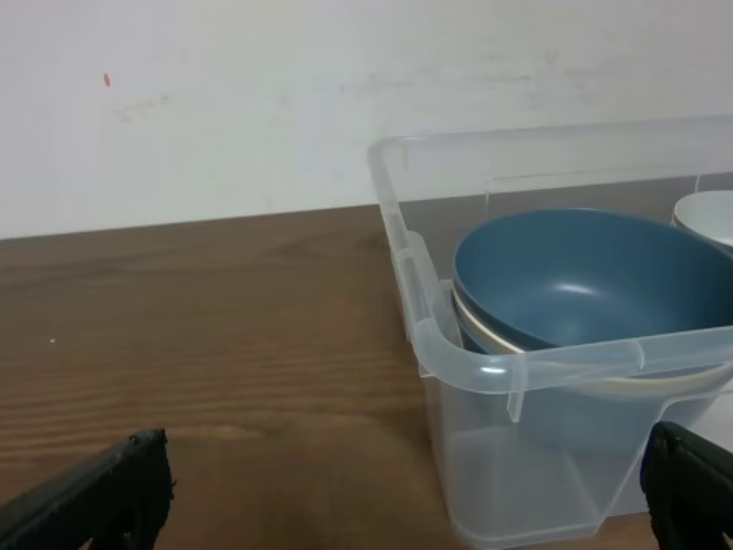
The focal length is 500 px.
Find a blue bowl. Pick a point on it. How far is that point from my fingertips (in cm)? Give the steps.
Where the fingertips would meet: at (392, 452), depth ≈ 9.5 cm
Blue bowl: at (599, 283), depth ≈ 34.8 cm
Ahead = object depth − fingertip depth = 34.8 − 9.5 = 25.3 cm
Right of the fingertips ≈ 14.3 cm
Down from the fingertips ≈ -2.9 cm
Distance = √(ahead² + right² + down²) = √(25.3² + 14.3² + (-2.9)²) = 29.2 cm
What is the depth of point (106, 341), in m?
0.41
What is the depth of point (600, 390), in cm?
18.2
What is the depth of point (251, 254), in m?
0.53
